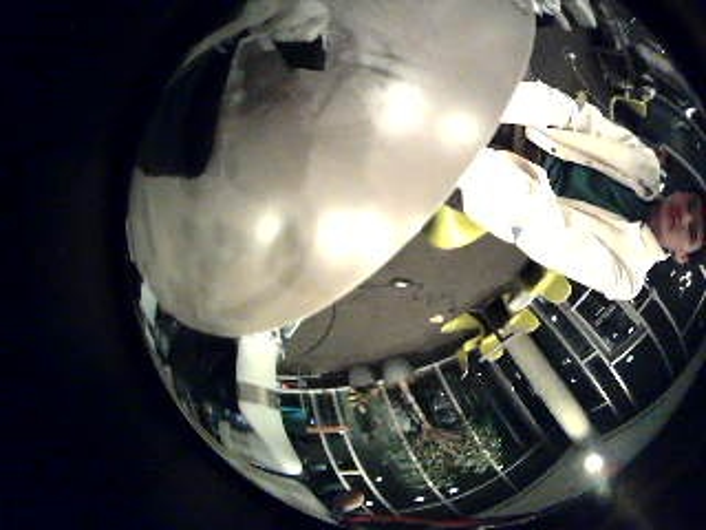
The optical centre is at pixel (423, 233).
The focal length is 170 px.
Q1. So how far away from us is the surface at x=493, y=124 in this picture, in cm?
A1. around 14 cm

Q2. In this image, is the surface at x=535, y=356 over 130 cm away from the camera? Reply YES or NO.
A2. YES

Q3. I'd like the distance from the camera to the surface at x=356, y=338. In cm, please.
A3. around 164 cm

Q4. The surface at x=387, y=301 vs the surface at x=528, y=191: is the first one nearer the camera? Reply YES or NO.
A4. NO

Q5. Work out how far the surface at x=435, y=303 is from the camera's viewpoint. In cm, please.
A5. around 180 cm

